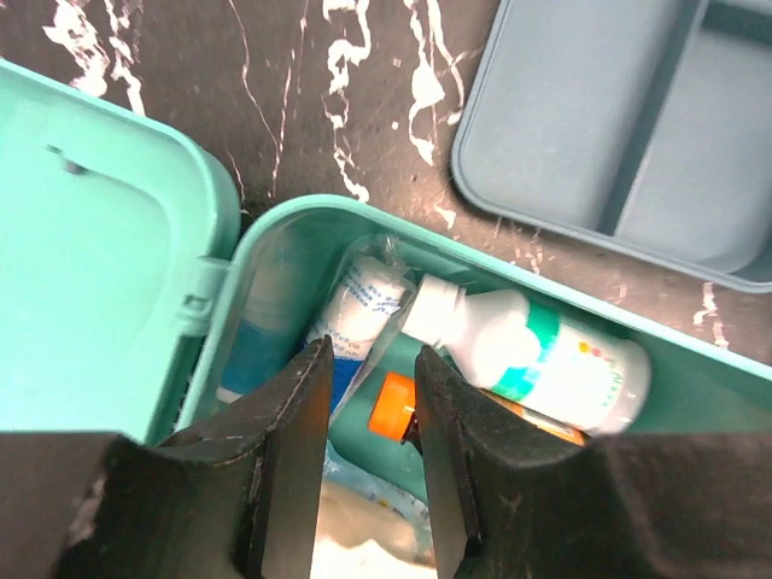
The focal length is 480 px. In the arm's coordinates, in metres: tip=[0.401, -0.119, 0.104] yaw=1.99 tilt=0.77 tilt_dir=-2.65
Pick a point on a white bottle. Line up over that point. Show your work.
White bottle: pixel (583, 376)
Going straight down, the gripper lands at: (383, 324)
Error right in the picture ≈ 0.080 m
Error up in the picture ≈ -0.018 m
Picture right, in the arm's axes = (cos(yaw), sin(yaw)) = (cos(1.99), sin(1.99)) = (-0.407, 0.913)
Picture up, in the arm's axes = (-sin(yaw), cos(yaw)) = (-0.913, -0.407)
Move = error right · picture right + error up · picture up = 0.080 · (-0.407, 0.913) + (-0.018) · (-0.913, -0.407) = (-0.016, 0.080) m
Target = tip + move = (0.401, -0.119) + (-0.016, 0.080) = (0.385, -0.039) m
Distance to move = √((-0.016)² + 0.080²) = 0.082 m
Lined up already (within 0.02 m)? 0.082 ≥ 0.02, so no
